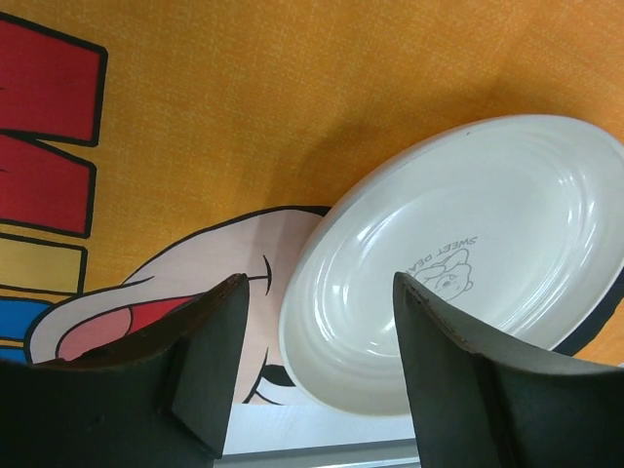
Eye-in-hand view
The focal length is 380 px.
<question>How far is pixel (211, 250) from me, looking through this camera in millimeters?</question>
<answer>174 mm.</answer>
<question>How far is the plate near (468, 244) from me, looking through this camera in millimeters?</question>
<answer>207 mm.</answer>
<question>How far is pixel (191, 176) from me, looking through this camera in millimeters?</question>
<answer>153 mm.</answer>
<question>How far is pixel (399, 323) from me, looking through this camera in millimeters?</question>
<answer>138 mm.</answer>
<question>How far is pixel (531, 175) from me, looking through this camera in millimeters?</question>
<answer>184 mm.</answer>
<question>How far is pixel (264, 154) from me, looking through this camera in millimeters?</question>
<answer>154 mm.</answer>
<question>Find the distance between pixel (363, 244) and the camera. I need it in millimeters.</question>
<answer>187 mm.</answer>
<question>What's the depth of pixel (320, 374) in this frame in millimeters?</question>
<answer>221 mm.</answer>
